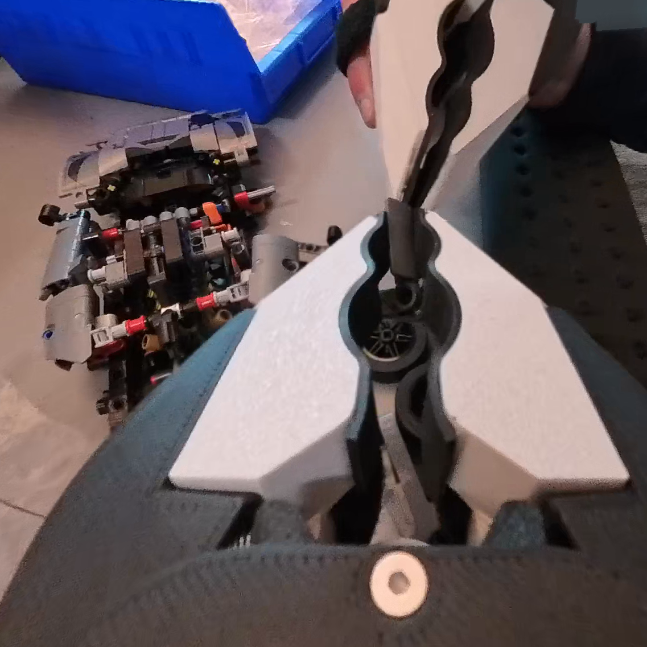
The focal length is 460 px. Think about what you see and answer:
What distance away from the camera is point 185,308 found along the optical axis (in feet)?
0.761

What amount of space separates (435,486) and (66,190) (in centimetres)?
27.2

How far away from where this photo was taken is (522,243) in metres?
0.254

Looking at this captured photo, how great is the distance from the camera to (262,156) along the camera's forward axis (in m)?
0.367

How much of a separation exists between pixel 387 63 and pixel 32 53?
43.2cm

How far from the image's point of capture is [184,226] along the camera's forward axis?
0.256 meters

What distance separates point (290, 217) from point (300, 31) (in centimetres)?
18.1

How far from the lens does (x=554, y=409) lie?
0.070 metres

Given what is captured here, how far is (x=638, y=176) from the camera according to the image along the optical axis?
1244mm

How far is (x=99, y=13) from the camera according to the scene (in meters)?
0.352

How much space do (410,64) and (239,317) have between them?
0.103 metres

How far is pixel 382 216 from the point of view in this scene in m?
0.124

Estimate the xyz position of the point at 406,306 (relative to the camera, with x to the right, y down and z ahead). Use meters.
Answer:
(0.047, -0.010, 0.249)

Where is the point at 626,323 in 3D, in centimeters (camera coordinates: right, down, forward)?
(15.7, 0.0, 21.6)

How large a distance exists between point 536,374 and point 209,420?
2.14 inches

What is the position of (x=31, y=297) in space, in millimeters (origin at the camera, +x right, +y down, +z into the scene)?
(-176, -20, 319)

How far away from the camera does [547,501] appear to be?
6.1 cm

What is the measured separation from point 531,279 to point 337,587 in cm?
22.4
